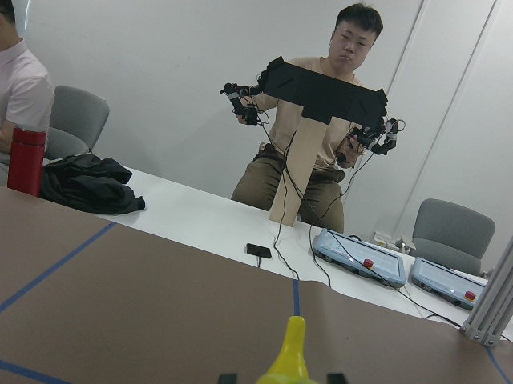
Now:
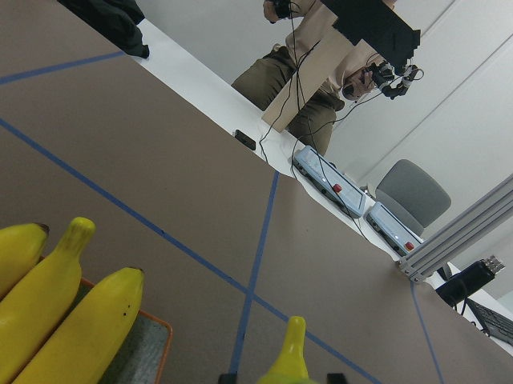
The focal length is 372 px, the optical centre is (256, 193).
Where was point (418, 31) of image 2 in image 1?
[381, 90]
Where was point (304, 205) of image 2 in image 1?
[335, 307]
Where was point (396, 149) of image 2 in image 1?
[415, 190]
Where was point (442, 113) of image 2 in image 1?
[442, 142]
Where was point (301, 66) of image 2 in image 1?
[287, 159]
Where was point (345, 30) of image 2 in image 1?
[315, 115]
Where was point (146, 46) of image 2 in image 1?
[140, 198]
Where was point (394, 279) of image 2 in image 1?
[466, 353]
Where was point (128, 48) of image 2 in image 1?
[123, 208]
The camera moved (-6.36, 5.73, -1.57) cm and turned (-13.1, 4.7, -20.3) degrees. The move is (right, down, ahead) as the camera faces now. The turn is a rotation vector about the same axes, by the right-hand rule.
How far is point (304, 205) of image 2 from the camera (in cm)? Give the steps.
Same point in image 1: (335, 307)
Lens distortion: small
Without the rotation = (335, 307) rotated by (13.1, -4.7, 20.3) degrees = (274, 233)
Disparity in x = 274 − 304 = -30 px
Pixels from centre = 274 − 256 = 18 px
Depth = (focal length × move right − pixels from centre × move ahead) / disparity = (372 × (-6.36) − 18 × (-1.57)) / (-30) = (-2365.92 − (-28.26)) / (-30) = -2337.66 / (-30) = 77.9 cm
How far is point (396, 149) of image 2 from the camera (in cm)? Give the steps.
Same point in image 1: (415, 190)
Lens distortion: small
Without the rotation = (415, 190) rotated by (13.1, -4.7, 20.3) degrees = (388, 156)
Disparity in x = 388 − 396 = -8 px, too small to triangulate
Estimated depth ≈ 272.7 cm
